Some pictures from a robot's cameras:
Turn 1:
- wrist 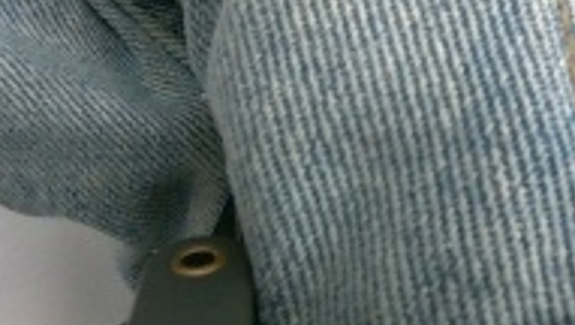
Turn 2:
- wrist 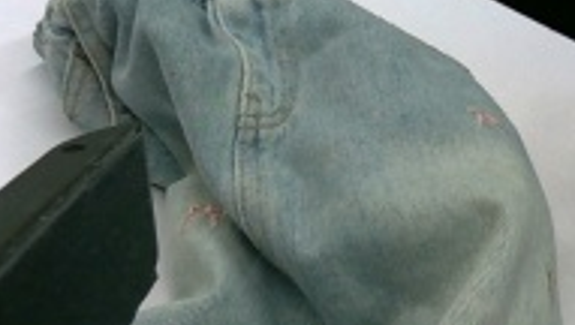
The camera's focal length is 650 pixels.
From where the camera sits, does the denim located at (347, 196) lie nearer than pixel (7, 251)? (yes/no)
No
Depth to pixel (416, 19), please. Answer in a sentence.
Pixel (416, 19) lies at roughly 0.502 meters from the camera.
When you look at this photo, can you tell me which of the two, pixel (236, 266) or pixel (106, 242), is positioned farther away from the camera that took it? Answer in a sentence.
Of pixel (236, 266) and pixel (106, 242), the camera is farther from pixel (236, 266).
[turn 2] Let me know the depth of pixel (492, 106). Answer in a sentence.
The image puts pixel (492, 106) at a depth of 0.260 meters.
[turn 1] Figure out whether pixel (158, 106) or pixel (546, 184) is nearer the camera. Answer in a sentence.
In the depth comparison of pixel (546, 184) and pixel (158, 106), the closer one is pixel (546, 184).
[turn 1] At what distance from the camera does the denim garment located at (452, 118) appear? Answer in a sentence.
The camera is separated from the denim garment located at (452, 118) by 0.067 meters.
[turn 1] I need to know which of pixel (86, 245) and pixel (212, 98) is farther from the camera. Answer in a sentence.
For pixel (86, 245) versus pixel (212, 98), the deeper object is pixel (86, 245).
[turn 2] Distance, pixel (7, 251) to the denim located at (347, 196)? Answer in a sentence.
Measured point to point, pixel (7, 251) and the denim located at (347, 196) are 0.155 meters apart.
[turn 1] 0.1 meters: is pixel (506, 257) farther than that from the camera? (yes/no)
No
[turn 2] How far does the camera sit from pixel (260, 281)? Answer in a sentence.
Looking through the camera, pixel (260, 281) is about 0.233 meters away.
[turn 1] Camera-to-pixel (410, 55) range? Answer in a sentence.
The scene depth at pixel (410, 55) is 0.068 meters.
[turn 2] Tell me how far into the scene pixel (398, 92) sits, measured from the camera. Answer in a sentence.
In camera coordinates, pixel (398, 92) has a depth of 0.245 meters.
